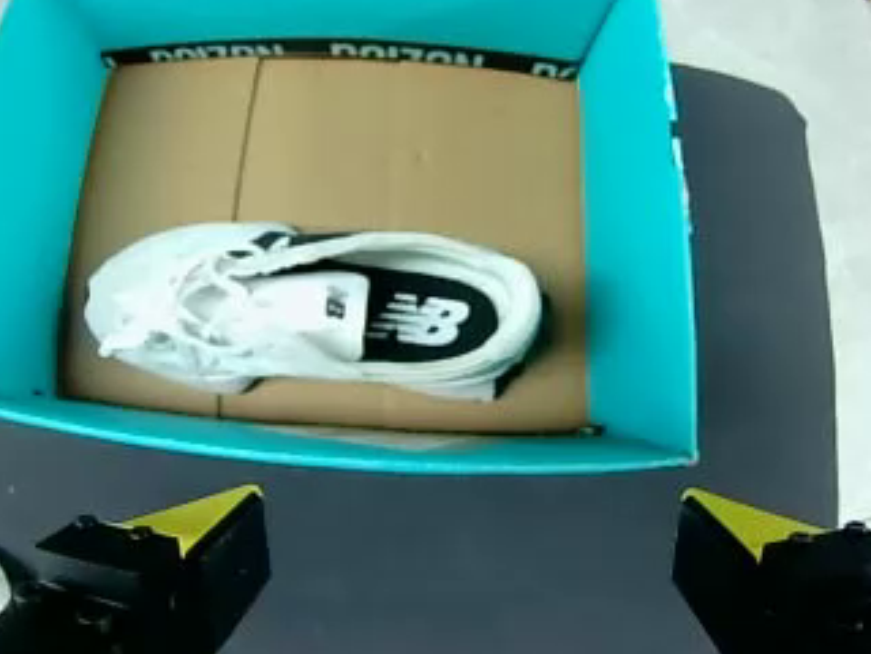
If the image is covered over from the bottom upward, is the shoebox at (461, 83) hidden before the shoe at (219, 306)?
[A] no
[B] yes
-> A
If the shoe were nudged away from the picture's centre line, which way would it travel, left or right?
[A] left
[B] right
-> A
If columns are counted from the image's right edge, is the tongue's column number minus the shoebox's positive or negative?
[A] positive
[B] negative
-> A
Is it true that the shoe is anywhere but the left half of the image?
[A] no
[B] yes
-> A
